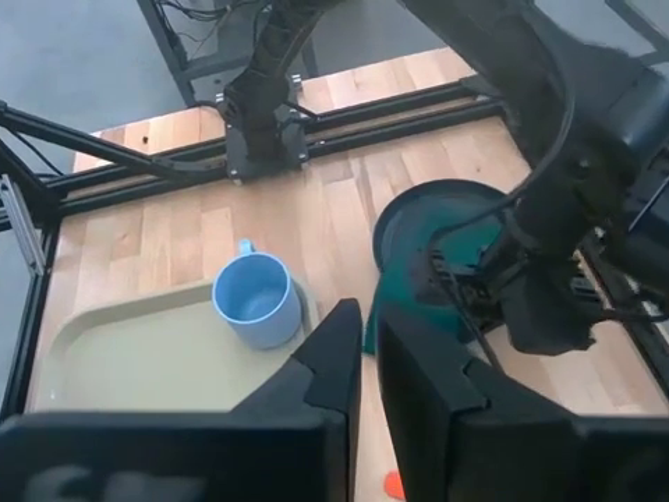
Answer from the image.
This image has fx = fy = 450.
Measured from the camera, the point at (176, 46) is 1816 millimeters away.
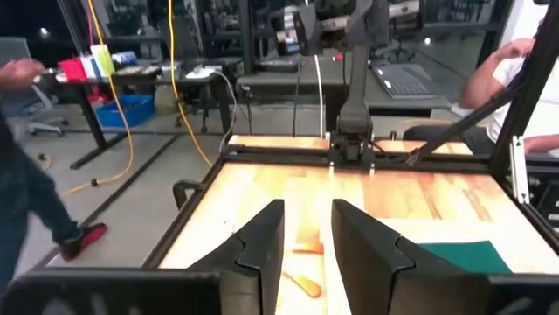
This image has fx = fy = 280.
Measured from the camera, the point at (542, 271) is 463 millimeters away.
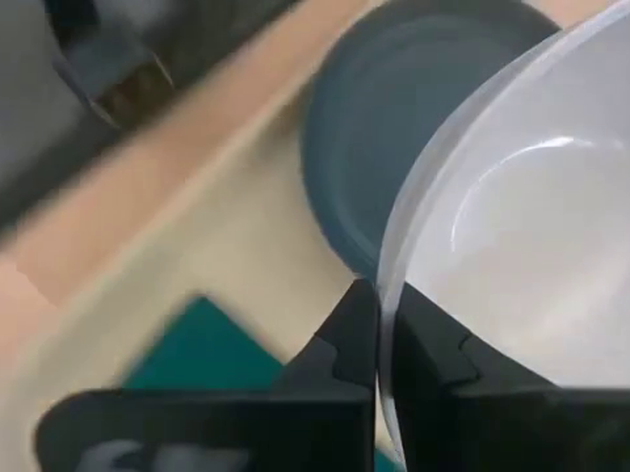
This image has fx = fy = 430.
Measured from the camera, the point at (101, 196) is 265 millimeters away.
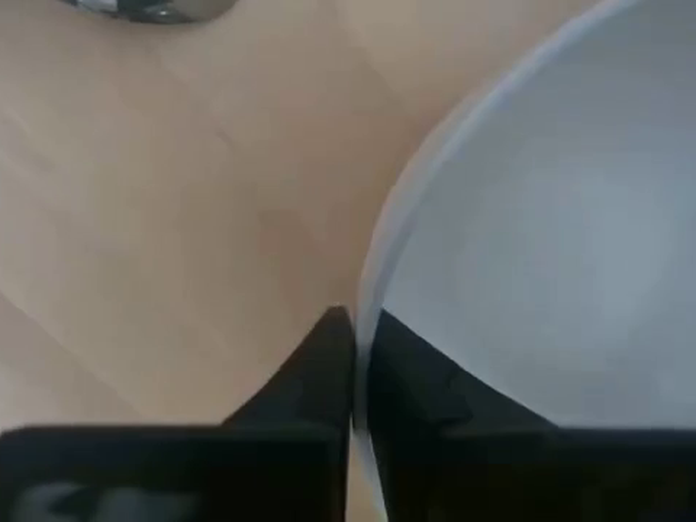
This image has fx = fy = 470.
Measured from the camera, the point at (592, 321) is 147 millimeters away.
